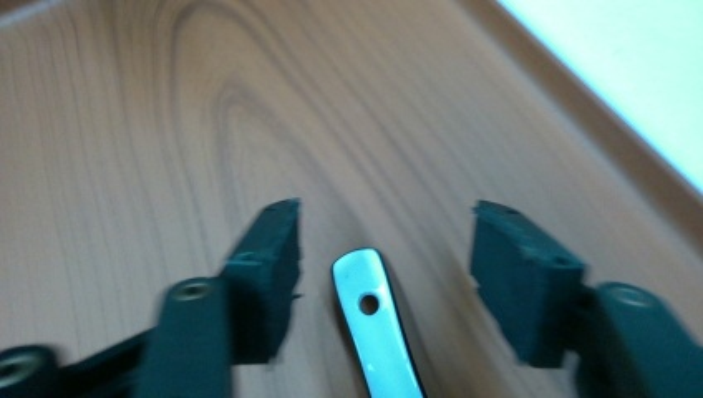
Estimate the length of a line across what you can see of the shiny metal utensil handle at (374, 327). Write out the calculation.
Actual size: about 1.4 cm
Opposite edges: (350, 335), (398, 321)
Size in pixels = sqrt((398 - 350)^2 + (335 - 321)^2) = 50 px
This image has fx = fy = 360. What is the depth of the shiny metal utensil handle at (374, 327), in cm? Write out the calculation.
Distance = focal length * actual size / size in pixels = 360 * 1.4 / 50 = 10.1 cm
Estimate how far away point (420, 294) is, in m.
0.115
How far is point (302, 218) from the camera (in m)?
0.131
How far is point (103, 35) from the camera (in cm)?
18.6
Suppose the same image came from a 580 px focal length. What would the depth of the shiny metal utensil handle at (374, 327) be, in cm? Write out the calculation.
Distance = focal length * actual size / size in pixels = 580 * 1.4 / 50 = 16.2 cm
